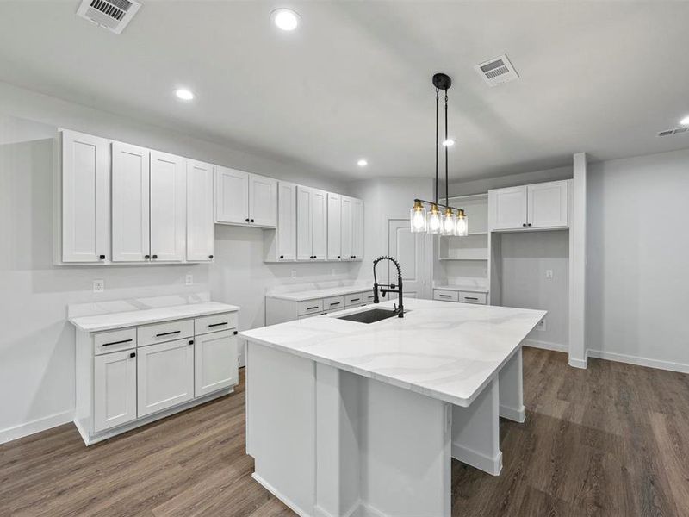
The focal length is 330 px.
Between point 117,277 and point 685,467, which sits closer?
point 685,467

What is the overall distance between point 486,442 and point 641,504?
0.82 m

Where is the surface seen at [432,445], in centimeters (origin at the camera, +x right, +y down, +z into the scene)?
(40, 85, 150)

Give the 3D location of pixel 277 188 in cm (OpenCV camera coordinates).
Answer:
(-83, -87, 402)

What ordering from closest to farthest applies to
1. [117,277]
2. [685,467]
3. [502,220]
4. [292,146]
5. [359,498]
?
[359,498] < [685,467] < [117,277] < [292,146] < [502,220]

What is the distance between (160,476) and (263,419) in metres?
0.79

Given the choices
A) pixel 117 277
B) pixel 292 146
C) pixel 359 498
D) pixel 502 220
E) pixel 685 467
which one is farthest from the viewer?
pixel 502 220

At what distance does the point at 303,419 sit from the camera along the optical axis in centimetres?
173

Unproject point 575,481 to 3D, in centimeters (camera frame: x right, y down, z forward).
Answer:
(144, 139, 209)

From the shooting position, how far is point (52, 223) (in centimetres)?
256

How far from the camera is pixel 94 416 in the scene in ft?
7.50

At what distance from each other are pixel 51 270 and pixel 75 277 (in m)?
0.16

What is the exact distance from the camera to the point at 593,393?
3.42 meters

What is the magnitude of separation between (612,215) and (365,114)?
3.72 metres

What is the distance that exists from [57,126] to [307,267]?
3.10 m

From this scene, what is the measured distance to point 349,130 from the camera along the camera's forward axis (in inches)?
132

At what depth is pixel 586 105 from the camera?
281 centimetres

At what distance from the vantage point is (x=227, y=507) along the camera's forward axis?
1.79m

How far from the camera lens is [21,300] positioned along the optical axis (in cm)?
242

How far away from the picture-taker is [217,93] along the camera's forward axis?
2.54 meters

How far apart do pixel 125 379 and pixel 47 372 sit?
2.34 feet

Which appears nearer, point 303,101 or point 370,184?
point 303,101

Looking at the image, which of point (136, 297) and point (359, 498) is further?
point (136, 297)
